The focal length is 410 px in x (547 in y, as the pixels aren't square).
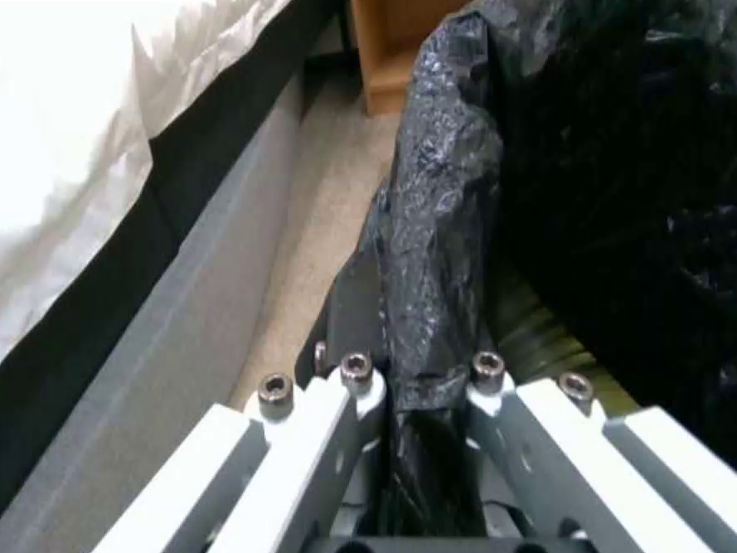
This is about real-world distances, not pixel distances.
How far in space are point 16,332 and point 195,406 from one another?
249 millimetres

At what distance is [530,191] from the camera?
176 mm

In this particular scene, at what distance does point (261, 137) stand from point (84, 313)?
437 mm

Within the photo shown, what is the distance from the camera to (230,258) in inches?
24.66

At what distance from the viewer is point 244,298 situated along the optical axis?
2.180 ft

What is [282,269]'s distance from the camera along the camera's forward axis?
0.806 meters

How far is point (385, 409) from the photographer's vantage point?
9.7cm

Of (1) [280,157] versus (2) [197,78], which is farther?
(1) [280,157]

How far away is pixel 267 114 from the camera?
2.629 feet

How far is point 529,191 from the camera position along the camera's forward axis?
17.6 centimetres

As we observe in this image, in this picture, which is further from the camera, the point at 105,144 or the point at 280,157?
the point at 280,157

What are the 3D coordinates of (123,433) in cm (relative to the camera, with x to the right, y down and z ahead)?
(-26.8, 12.8, 43.1)

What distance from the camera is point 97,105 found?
1.144 feet

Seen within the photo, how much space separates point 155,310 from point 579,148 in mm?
483

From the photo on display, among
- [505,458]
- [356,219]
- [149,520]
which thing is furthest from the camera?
[356,219]

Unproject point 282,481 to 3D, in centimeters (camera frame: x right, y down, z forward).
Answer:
(-1.5, 2.6, 6.9)

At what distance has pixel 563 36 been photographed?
0.145 meters

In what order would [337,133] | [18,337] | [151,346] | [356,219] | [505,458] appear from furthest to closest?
[337,133], [356,219], [151,346], [18,337], [505,458]

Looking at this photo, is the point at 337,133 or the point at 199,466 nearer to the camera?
the point at 199,466

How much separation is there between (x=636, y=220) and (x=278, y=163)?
74.3 cm

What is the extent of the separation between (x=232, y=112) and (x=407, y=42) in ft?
2.548

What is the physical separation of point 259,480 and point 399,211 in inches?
2.51

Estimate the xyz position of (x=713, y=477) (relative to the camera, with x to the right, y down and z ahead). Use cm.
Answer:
(5.8, 2.5, 6.9)
